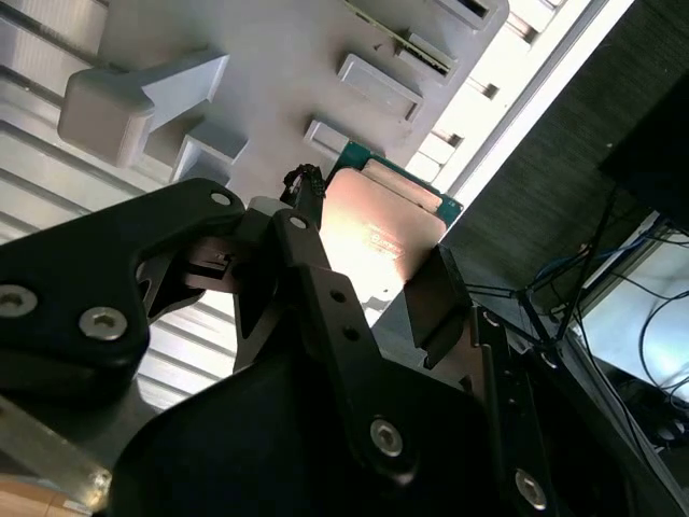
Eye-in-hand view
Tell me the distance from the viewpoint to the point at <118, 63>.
11.1 in.

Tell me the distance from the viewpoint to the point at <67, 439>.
2.3 in.

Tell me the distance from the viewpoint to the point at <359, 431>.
2.5 in.

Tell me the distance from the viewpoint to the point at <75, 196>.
13.3 in.

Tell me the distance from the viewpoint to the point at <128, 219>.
3.4 in.

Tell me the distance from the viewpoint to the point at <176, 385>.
17.5 in.

